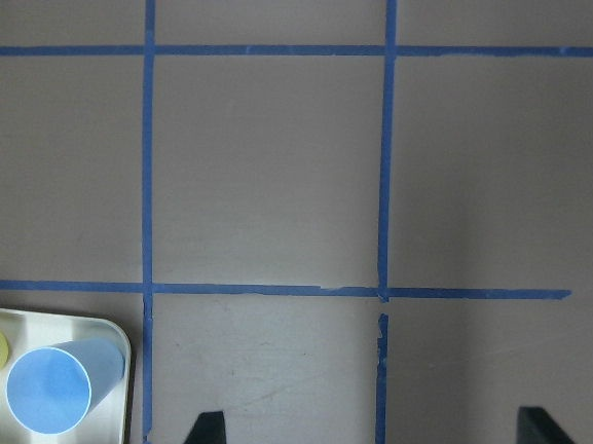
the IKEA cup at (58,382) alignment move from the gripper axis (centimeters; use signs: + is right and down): -28, 10
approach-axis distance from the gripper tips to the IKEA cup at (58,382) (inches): 11
